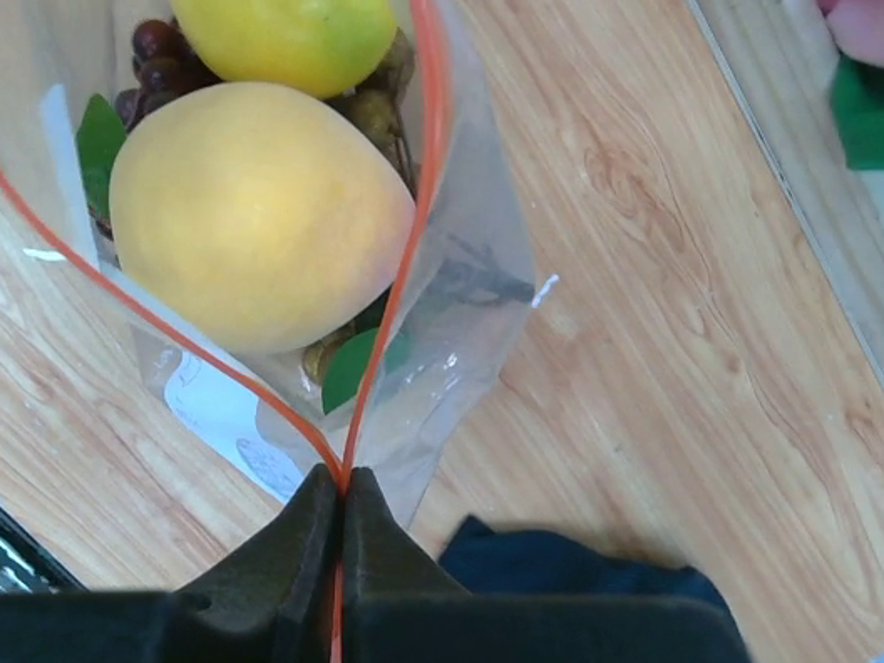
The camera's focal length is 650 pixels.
> the depth at the yellow oval fruit located at (263,218)? Give it in centimeters.
16.4 cm
> Before I pick it up, is the yellow oval fruit located at (263,218) wider than 4.3 cm? Yes or no?
yes
